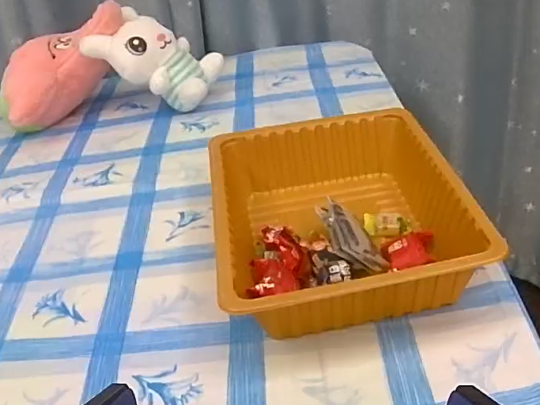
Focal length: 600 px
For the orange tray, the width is 8.3 inches.
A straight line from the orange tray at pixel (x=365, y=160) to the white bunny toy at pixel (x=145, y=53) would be 13.5 inches long.
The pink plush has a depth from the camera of 30.0 inches.
